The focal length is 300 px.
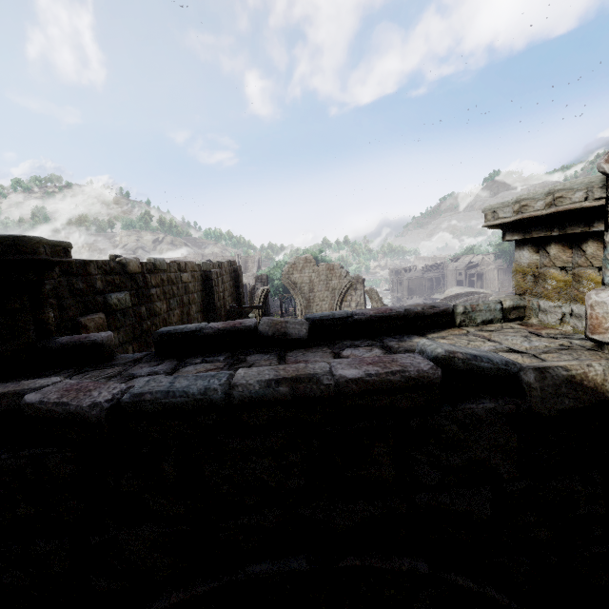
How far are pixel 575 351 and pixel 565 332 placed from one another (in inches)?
25.5

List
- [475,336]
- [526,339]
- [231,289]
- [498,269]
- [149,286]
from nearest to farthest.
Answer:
[526,339], [475,336], [149,286], [231,289], [498,269]

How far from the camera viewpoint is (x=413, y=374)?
1618 millimetres

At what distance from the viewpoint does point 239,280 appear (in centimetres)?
1900

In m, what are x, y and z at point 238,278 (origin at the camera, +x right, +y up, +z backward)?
(-4.12, 1.63, -18.95)

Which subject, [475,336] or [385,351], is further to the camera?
[475,336]

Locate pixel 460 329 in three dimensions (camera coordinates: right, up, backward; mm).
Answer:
(1714, -278, -3355)

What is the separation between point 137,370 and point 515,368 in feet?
9.91

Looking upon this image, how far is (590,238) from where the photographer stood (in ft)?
8.77

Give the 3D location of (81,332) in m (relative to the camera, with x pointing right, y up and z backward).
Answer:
(-4.34, -0.55, -5.92)

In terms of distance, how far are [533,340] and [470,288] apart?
69.7 meters

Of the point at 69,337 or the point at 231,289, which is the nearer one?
the point at 69,337

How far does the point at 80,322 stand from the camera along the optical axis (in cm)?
591

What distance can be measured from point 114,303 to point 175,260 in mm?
3959

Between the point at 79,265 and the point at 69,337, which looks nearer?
the point at 69,337

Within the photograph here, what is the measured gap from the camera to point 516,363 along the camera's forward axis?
182 cm

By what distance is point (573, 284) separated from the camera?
9.53 feet

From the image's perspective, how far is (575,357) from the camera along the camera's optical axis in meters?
2.28

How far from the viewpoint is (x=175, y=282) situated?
1031 centimetres

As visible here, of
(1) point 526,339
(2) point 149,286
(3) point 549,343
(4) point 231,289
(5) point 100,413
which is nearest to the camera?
(5) point 100,413

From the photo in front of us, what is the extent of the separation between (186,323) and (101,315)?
4.78 m

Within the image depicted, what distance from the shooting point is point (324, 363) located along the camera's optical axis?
6.02 ft

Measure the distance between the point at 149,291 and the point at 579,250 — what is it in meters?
9.03
